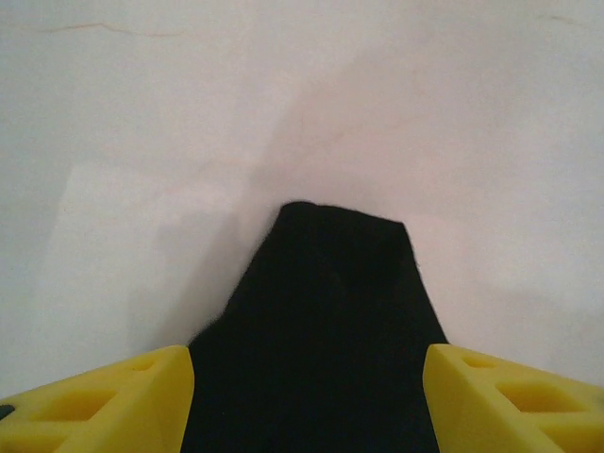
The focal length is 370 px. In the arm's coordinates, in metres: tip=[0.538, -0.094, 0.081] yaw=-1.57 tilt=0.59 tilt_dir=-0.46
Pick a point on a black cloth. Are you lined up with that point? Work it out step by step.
Black cloth: at (309, 363)
Spot straight below the gripper: (268, 324)
Gap right in the picture: about 0.017 m
Gap up in the picture: about -0.017 m
Picture right, in the arm's axes = (cos(yaw), sin(yaw)) = (cos(-1.57), sin(-1.57)) = (0.001, -1.000)
Picture up, in the arm's axes = (-sin(yaw), cos(yaw)) = (1.000, 0.001)
Move = gap right * picture right + gap up * picture up = 0.017 * (0.001, -1.000) + (-0.017) * (1.000, 0.001) = (-0.017, -0.017) m
Target = tip + move = (0.538, -0.094) + (-0.017, -0.017) = (0.521, -0.111) m
Length of the move = sqrt((-0.017)^2 + (-0.017)^2) = 0.024 m
Lined up (within 0.02 m)? 0.024 >= 0.02, so no
